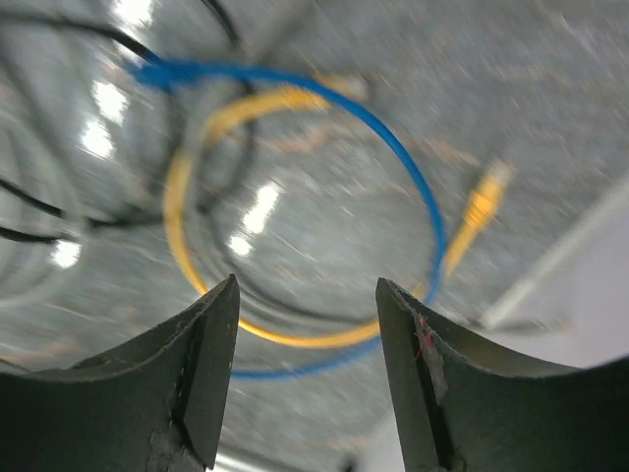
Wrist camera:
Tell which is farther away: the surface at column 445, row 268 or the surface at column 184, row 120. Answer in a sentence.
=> In terms of distance to the camera, between the surface at column 445, row 268 and the surface at column 184, row 120 the larger belongs to the surface at column 445, row 268.
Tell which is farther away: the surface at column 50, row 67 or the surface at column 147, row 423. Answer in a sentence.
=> In terms of distance to the camera, between the surface at column 50, row 67 and the surface at column 147, row 423 the larger belongs to the surface at column 50, row 67.
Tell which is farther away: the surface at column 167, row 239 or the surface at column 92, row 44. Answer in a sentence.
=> In terms of distance to the camera, between the surface at column 167, row 239 and the surface at column 92, row 44 the larger belongs to the surface at column 167, row 239.
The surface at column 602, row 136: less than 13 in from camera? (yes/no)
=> Yes.
